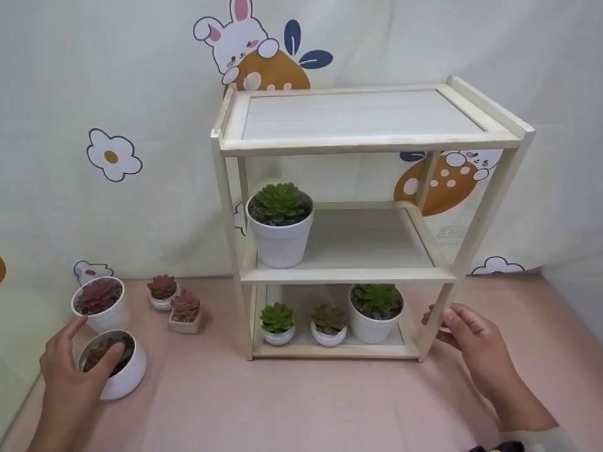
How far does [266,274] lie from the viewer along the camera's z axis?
45.6cm

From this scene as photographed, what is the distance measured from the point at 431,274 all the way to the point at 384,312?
115 millimetres

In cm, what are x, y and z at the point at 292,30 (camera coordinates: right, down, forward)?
(-1.2, -24.4, 41.1)

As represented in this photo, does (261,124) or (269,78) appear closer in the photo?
(261,124)

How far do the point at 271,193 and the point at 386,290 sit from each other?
10.32 inches

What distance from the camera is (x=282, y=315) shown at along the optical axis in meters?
0.555

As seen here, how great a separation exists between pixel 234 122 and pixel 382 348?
444 mm

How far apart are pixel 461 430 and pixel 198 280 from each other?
535 mm

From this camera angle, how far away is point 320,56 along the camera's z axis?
41.9 centimetres

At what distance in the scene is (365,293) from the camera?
0.548 meters

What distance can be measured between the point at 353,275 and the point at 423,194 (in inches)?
8.16

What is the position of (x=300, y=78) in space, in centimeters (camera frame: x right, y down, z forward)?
(-0.3, -20.1, 45.1)

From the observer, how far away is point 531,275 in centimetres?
76.7

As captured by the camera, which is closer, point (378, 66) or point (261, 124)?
point (261, 124)

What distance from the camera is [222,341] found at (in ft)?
2.018

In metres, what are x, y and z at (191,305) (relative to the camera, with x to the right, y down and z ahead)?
(-0.202, 0.146, 0.586)

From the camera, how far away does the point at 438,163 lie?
21.60 inches

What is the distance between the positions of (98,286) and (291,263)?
0.375m

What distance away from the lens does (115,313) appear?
0.635m

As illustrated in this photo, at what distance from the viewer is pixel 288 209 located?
1.344ft
